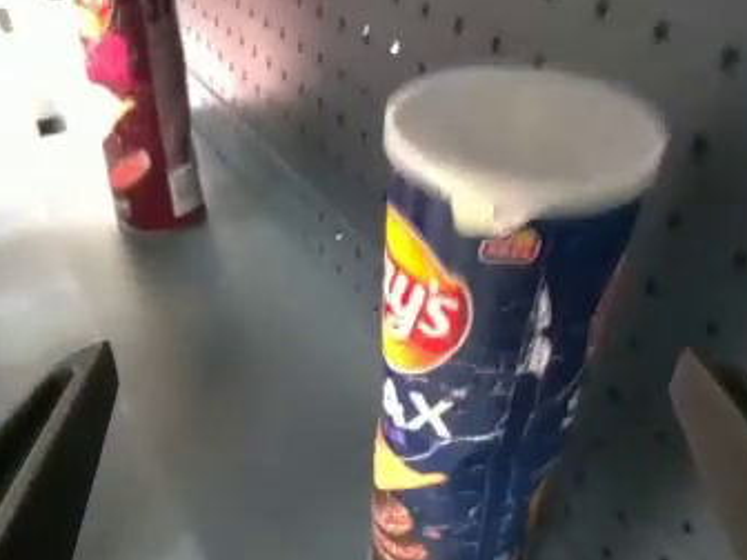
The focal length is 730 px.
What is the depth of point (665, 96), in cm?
20.3
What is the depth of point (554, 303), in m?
0.17
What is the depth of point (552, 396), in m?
0.20
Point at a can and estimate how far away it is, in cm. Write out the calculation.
Location: (132, 43)
Opposite edges: (110, 112), (187, 100)
Size in pixels = √((187 - 110)² + (112 - 100)²) = 78 px
Actual size ≈ 4.9 cm
Depth = focal length × actual size / size in pixels = 730 × 4.9 / 78 = 45.9 cm
